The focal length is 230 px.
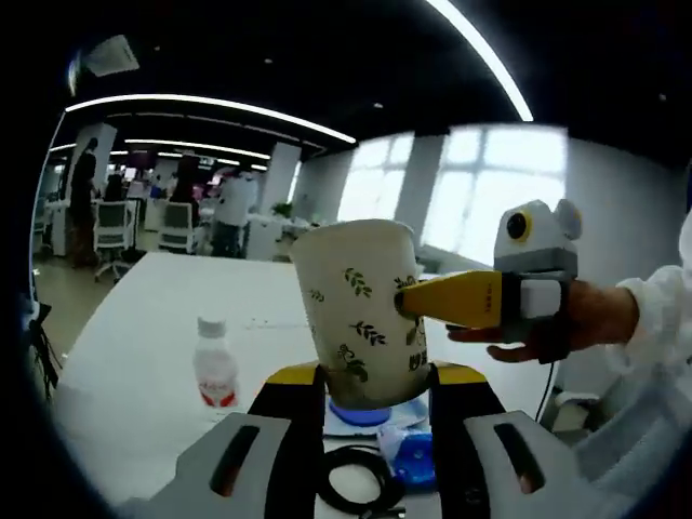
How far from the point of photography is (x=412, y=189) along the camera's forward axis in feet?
10.672

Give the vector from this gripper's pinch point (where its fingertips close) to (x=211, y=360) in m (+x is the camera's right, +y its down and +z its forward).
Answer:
(-0.161, 0.048, 0.058)

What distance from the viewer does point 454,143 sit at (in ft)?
8.998

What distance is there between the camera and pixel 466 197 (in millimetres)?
2610

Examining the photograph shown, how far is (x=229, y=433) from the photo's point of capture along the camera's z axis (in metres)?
0.050

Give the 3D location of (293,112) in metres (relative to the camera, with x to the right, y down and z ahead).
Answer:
(-1.411, -2.878, 3.446)

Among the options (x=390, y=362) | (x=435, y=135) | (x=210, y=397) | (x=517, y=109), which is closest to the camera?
(x=390, y=362)

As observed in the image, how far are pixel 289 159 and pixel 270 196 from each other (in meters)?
1.054

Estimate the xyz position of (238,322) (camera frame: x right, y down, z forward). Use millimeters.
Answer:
(-318, 138, 484)

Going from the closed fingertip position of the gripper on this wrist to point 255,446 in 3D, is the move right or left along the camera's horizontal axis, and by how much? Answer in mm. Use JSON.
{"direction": "left", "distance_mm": 32}

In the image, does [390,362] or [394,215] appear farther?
[394,215]

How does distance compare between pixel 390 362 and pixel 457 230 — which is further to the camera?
pixel 457 230

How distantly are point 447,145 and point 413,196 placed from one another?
3.053ft

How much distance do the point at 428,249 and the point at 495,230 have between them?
3.068 ft

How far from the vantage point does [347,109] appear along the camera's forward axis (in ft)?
11.336

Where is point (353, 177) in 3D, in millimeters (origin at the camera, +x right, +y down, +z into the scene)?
(-316, -1794, 4425)

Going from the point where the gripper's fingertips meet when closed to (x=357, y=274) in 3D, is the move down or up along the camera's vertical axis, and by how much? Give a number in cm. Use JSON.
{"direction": "up", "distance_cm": 4.7}

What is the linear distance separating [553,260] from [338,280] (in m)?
0.156

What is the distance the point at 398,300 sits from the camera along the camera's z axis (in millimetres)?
98

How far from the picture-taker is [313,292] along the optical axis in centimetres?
10.0

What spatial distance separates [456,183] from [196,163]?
3.579 meters

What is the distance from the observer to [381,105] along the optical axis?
2.496 m

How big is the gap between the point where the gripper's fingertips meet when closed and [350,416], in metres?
0.257

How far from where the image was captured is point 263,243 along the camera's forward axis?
9.726ft

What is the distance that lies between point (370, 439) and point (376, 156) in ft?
14.214

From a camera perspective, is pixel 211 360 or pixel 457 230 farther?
pixel 457 230

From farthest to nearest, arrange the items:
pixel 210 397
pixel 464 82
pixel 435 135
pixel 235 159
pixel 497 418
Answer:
pixel 235 159
pixel 435 135
pixel 464 82
pixel 210 397
pixel 497 418
